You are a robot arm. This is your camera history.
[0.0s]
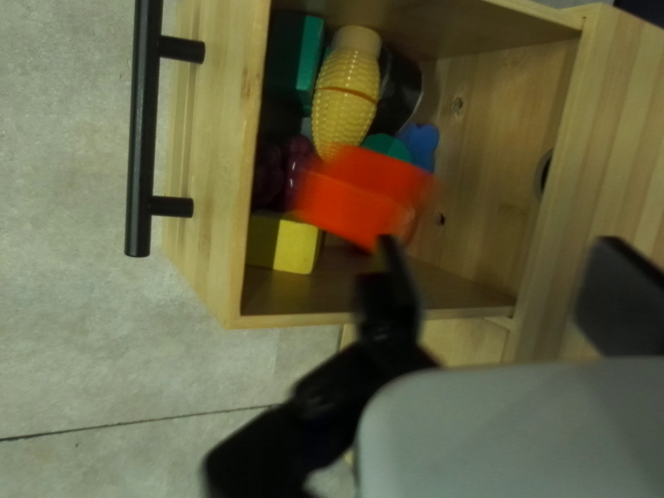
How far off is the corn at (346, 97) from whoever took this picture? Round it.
0.28 m
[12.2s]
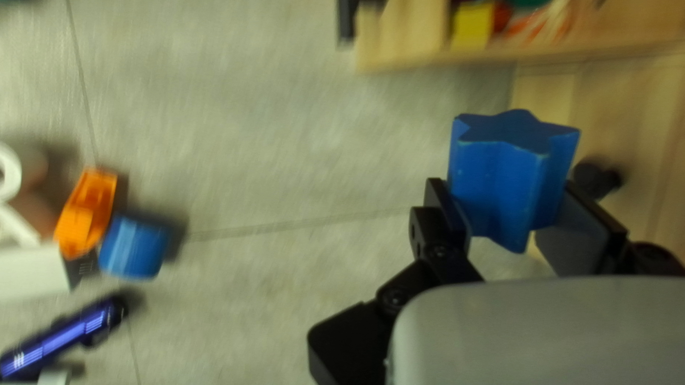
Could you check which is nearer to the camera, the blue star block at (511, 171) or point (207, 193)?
the blue star block at (511, 171)
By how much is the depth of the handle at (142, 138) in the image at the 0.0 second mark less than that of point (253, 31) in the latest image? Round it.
0.07 m
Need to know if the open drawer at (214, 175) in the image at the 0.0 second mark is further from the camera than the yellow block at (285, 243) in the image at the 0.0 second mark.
no
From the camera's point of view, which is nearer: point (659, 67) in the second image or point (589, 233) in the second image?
point (589, 233) in the second image
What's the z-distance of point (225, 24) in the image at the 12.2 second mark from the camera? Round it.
0.29 m
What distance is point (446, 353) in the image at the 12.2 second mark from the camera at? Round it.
0.07 m
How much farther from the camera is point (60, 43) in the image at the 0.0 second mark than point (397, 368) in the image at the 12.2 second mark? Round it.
0.19 m
